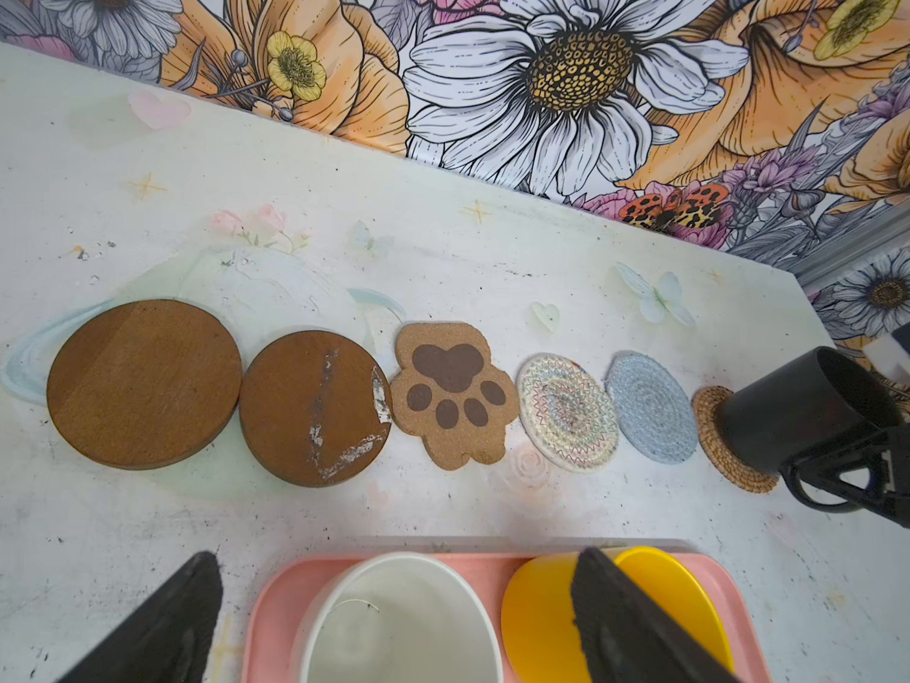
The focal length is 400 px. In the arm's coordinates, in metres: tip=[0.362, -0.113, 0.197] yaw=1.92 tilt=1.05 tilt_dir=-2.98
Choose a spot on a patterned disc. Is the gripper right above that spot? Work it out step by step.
Patterned disc: at (567, 407)
Going straight down, the gripper lands at: (333, 594)
Gap right in the picture ≈ 0.222 m
Gap up in the picture ≈ 0.141 m
Picture right, in the arm's axes = (cos(yaw), sin(yaw)) = (cos(1.92), sin(1.92)) = (-0.342, 0.940)
Picture up, in the arm's axes = (-sin(yaw), cos(yaw)) = (-0.940, -0.342)
Move = gap right × picture right + gap up × picture up = 0.222 × (-0.342, 0.940) + 0.141 × (-0.940, -0.342) = (-0.208, 0.160) m
New position = tip + move = (0.362, -0.113) + (-0.208, 0.160) = (0.154, 0.047) m
Length of the move = √((-0.208)² + 0.160²) = 0.262 m
Lined up (within 0.02 m)? 0.262 ≥ 0.02, so no
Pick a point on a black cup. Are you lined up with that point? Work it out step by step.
Black cup: at (818, 405)
Going straight down, the gripper lands at: (333, 594)
Gap right in the picture ≈ 0.405 m
Gap up in the picture ≈ 0.129 m
Picture right, in the arm's axes = (cos(yaw), sin(yaw)) = (cos(1.92), sin(1.92)) = (-0.342, 0.940)
Picture up, in the arm's axes = (-sin(yaw), cos(yaw)) = (-0.940, -0.342)
Move = gap right × picture right + gap up × picture up = 0.405 × (-0.342, 0.940) + 0.129 × (-0.940, -0.342) = (-0.260, 0.337) m
New position = tip + move = (0.362, -0.113) + (-0.260, 0.337) = (0.102, 0.224) m
Length of the move = √((-0.260)² + 0.337²) = 0.426 m
Lined up (within 0.02 m)? 0.426 ≥ 0.02, so no
